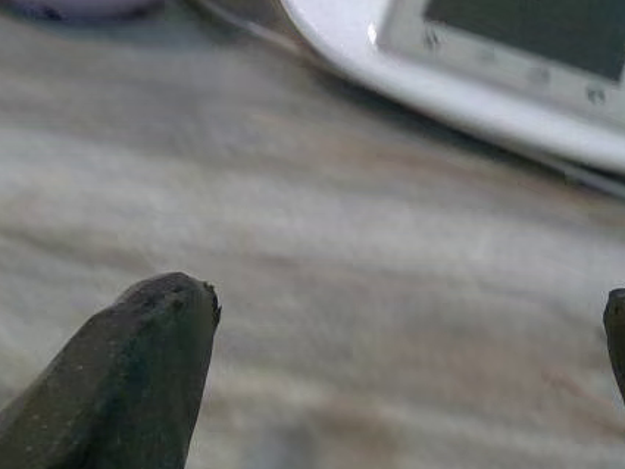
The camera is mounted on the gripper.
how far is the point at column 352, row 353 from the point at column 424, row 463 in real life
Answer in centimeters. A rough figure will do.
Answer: Roughly 3 centimeters
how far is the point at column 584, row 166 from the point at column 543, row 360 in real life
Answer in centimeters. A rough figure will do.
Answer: Roughly 12 centimeters
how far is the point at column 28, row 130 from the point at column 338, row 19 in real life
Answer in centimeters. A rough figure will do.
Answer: Roughly 12 centimeters
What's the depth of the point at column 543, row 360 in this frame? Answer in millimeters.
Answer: Roughly 160 millimeters
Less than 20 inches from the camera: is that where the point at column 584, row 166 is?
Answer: Yes
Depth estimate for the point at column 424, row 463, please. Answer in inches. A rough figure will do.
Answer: Roughly 5 inches
